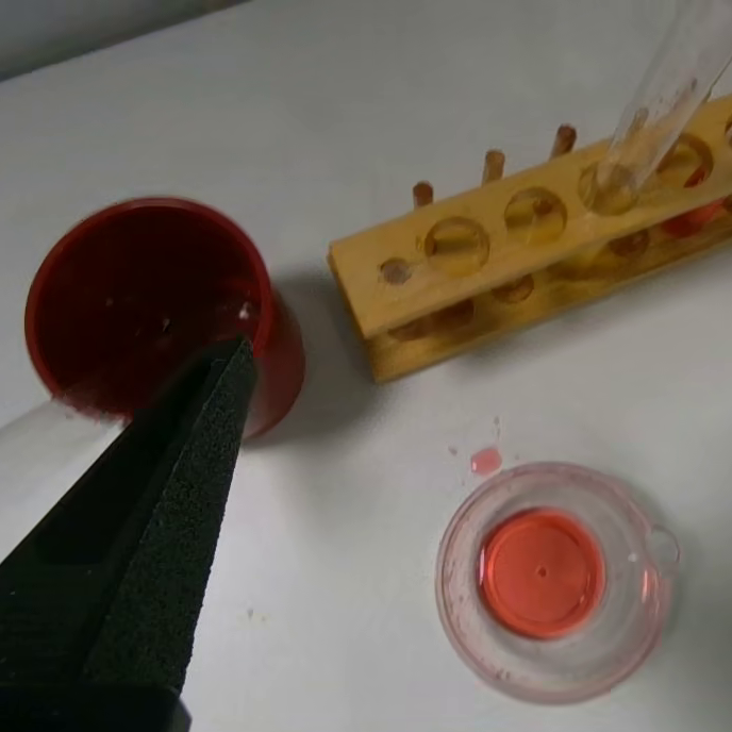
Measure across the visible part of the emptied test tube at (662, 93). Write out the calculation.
Real span ≈ 1.7 cm
Endpoints: (643, 80), (693, 113)
Span in pixels = √((693 - 643)² + (113 - 80)²) = 60 px
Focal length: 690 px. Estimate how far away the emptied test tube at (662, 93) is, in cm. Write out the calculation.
Distance from the camera = focal length · real span / span in pixels = 690 · 1.7 / 60 = 19.6 cm
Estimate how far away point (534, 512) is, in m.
0.31
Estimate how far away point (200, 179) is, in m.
0.34
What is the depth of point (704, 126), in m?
0.25
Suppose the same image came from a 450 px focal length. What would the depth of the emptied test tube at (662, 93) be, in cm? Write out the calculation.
Distance from the camera = focal length · real span / span in pixels = 450 · 1.7 / 60 = 12.8 cm
